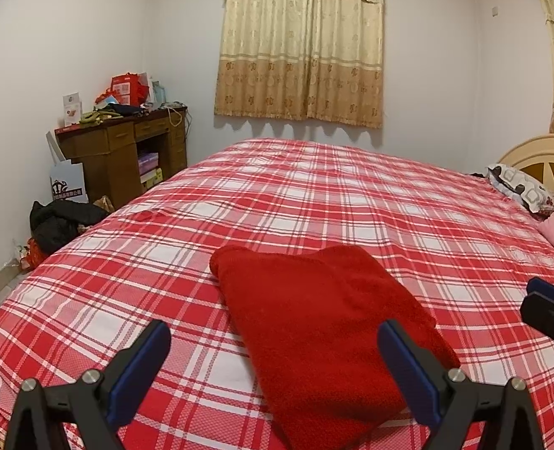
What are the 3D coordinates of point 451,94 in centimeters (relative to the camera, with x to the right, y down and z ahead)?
(164.8, -128.5, 178.2)

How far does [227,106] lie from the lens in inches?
86.41

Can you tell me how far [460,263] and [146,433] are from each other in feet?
1.83

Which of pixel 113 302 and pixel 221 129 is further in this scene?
pixel 221 129

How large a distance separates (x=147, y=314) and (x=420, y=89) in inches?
101.48

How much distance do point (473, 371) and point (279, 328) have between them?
0.810 ft

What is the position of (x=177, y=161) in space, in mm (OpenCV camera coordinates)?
(-957, -637, 2305)

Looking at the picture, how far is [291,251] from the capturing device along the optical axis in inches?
16.27

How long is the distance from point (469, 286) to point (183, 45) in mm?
2812

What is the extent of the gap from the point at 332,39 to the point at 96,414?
8.151 feet

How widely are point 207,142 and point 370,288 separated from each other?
247.8 cm

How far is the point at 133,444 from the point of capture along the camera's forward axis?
13.2 centimetres

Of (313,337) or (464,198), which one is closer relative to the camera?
(313,337)

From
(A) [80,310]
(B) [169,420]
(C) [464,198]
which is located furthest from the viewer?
(C) [464,198]

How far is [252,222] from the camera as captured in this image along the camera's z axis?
491mm

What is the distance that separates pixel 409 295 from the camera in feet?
0.90

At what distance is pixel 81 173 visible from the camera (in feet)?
4.58

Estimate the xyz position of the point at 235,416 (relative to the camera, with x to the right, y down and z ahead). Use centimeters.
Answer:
(-3.7, 17.1, 18.0)

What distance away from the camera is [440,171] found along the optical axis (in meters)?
1.24

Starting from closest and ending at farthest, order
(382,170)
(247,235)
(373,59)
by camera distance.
(247,235) → (382,170) → (373,59)

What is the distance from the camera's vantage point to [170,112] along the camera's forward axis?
2.01 metres

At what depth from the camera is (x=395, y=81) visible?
1880 mm
